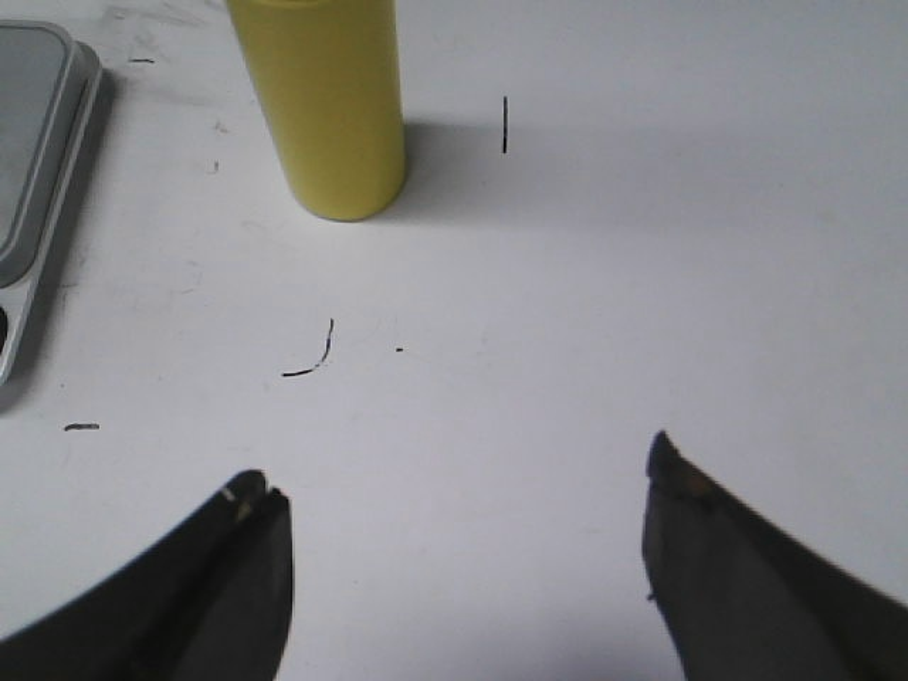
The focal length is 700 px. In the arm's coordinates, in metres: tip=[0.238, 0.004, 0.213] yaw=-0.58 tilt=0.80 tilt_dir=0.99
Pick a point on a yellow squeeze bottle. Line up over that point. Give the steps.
Yellow squeeze bottle: pixel (319, 56)
Spot straight below the gripper: (467, 599)
Gap right in the image ≈ -0.050 m
Gap up in the image ≈ 0.180 m
Image right, in the arm's axes = (cos(yaw), sin(yaw)) = (cos(-0.58), sin(-0.58)) = (0.836, -0.548)
Image up, in the arm's axes = (-sin(yaw), cos(yaw)) = (0.548, 0.836)
Move = gap right × image right + gap up × image up = -0.050 × (0.836, -0.548) + 0.180 × (0.548, 0.836) = (0.057, 0.178) m
Target = tip + move = (0.238, 0.004) + (0.057, 0.178) = (0.295, 0.182) m
Distance to move = √(0.057² + 0.178²) = 0.187 m
Lined up before moving (within 0.02 m)? 0.187 ≥ 0.02, so no
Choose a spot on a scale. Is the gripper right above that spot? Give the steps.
Scale: pixel (48, 71)
Spot straight below the gripper: (467, 599)
Gap right in the image ≈ -0.202 m
Gap up in the image ≈ 0.245 m
Image right, in the arm's axes = (cos(yaw), sin(yaw)) = (cos(-0.58), sin(-0.58)) = (0.836, -0.548)
Image up, in the arm's axes = (-sin(yaw), cos(yaw)) = (0.548, 0.836)
Move = gap right × image right + gap up × image up = -0.202 × (0.836, -0.548) + 0.245 × (0.548, 0.836) = (-0.035, 0.316) m
Target = tip + move = (0.238, 0.004) + (-0.035, 0.316) = (0.203, 0.320) m
Distance to move = √((-0.035)² + 0.316²) = 0.318 m
Lined up (within 0.02 m)? 0.318 ≥ 0.02, so no
